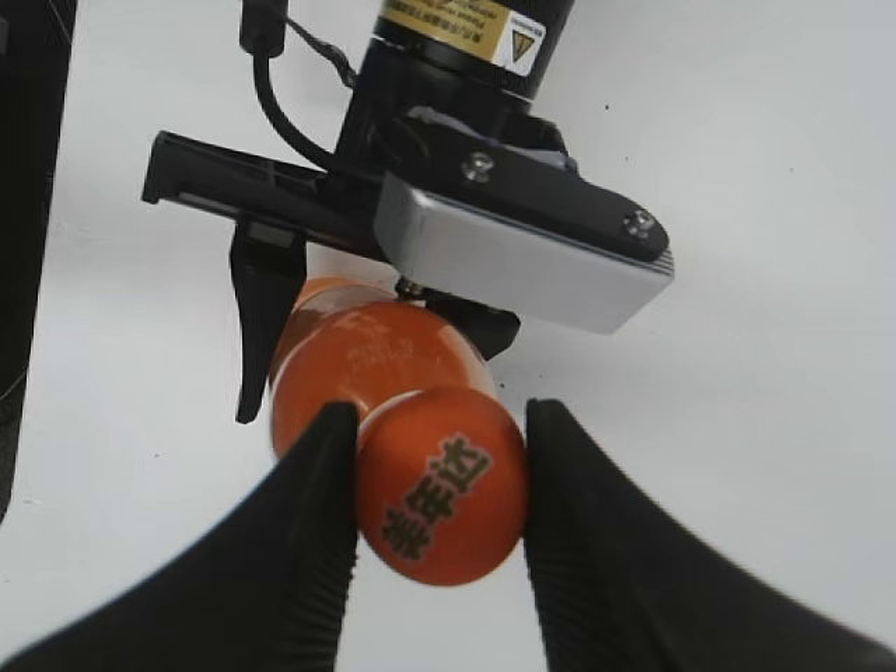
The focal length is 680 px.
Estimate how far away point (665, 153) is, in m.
0.383
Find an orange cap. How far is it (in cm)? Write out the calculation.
Position in the image: (443, 483)
Edges: (442, 388), (442, 585)
Size in the image = 585 - 388 = 197 px
True size ~ 3.1 cm
Depth = focal length * true size / size in the image = 680 * 3.1 / 197 = 10.7 cm
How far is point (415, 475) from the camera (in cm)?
10.7
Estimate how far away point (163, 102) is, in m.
0.329
